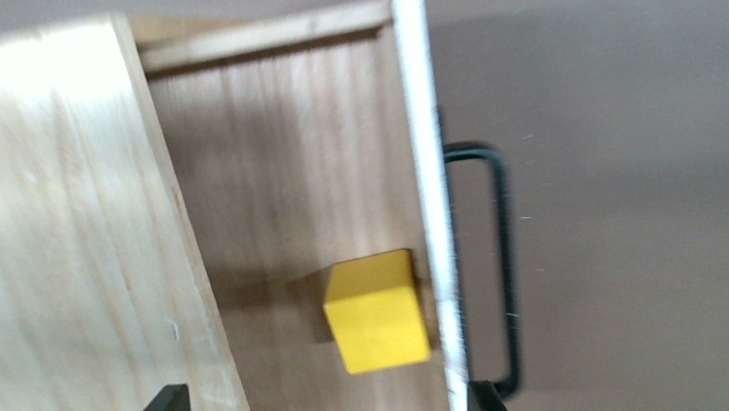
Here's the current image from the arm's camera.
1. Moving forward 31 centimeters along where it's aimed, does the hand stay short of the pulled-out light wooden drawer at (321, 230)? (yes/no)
No
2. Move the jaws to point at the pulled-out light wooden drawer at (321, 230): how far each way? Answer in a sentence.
Jog 1.1 centimeters to the left and 3.8 centimeters up.
